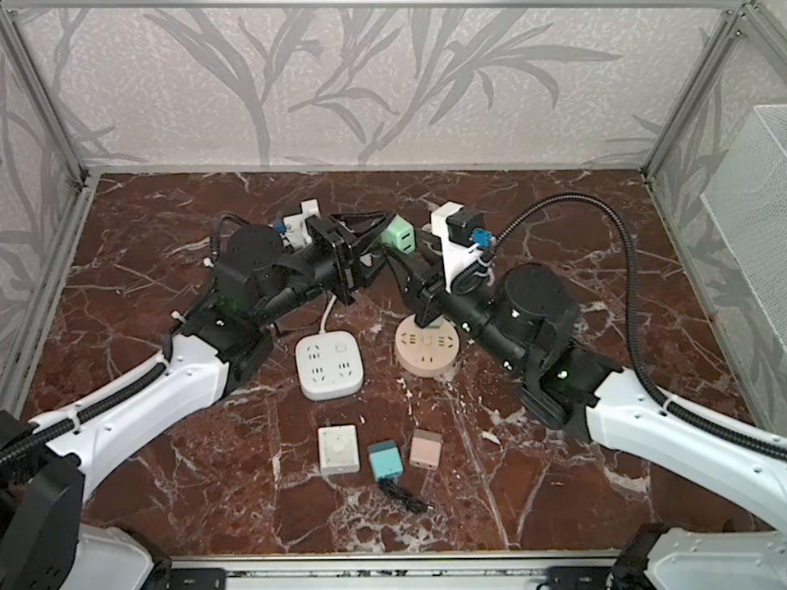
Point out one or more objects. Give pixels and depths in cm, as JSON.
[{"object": "pink plug adapter", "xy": [426, 450], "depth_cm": 86.2}, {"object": "white square power strip", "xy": [330, 363], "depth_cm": 93.5}, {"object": "teal plug adapter black cord", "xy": [385, 457], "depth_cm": 85.2}, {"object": "white square plug adapter", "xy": [338, 447], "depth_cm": 85.3}]
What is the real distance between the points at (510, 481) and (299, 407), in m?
0.32
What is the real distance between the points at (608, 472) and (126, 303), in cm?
79.9
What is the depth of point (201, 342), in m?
0.60
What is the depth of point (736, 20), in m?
0.99
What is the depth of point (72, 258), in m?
1.10
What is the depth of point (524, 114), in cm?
119.4
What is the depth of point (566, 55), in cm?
108.7
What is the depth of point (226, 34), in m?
1.05
